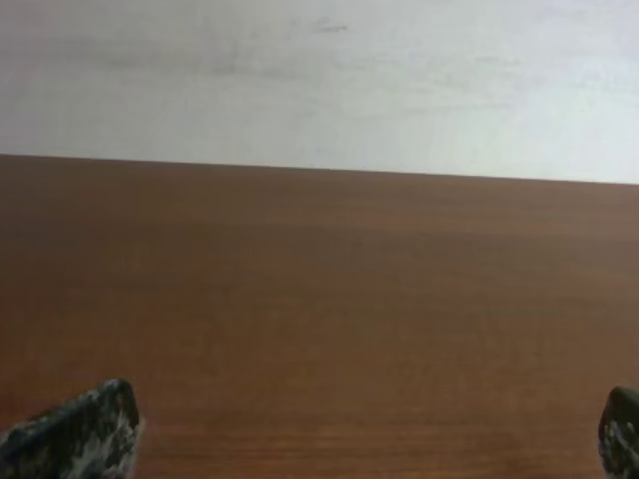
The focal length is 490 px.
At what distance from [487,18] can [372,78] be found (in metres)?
0.14

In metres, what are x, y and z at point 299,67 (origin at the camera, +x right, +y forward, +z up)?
(-0.022, 0.572, 0.201)

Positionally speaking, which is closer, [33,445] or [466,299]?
[33,445]

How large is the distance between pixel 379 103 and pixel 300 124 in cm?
10.1

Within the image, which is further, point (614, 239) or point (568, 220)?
point (568, 220)

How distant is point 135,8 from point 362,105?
0.27 m

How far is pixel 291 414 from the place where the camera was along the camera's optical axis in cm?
30.1

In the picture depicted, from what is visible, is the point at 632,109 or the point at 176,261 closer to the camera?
the point at 176,261

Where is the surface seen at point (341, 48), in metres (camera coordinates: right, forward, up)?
(0.026, 0.555, 0.219)

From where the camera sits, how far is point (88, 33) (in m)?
0.58

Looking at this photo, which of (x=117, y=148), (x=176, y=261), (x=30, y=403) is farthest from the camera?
(x=117, y=148)

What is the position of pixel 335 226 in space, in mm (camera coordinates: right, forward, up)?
(18, 500, 14)

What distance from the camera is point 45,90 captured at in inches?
24.47

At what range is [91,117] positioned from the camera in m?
0.63

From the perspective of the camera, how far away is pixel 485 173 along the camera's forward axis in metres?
0.61

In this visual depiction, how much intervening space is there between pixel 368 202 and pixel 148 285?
0.25m

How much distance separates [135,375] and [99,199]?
0.934ft

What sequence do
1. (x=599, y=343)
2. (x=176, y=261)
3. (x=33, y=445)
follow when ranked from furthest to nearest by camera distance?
(x=176, y=261), (x=599, y=343), (x=33, y=445)

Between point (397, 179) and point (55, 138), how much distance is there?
435mm

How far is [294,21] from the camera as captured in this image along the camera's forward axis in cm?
54.7

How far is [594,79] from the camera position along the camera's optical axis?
53.4 centimetres

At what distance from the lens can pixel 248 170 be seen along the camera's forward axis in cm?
62.2

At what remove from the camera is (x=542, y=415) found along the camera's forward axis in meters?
0.29
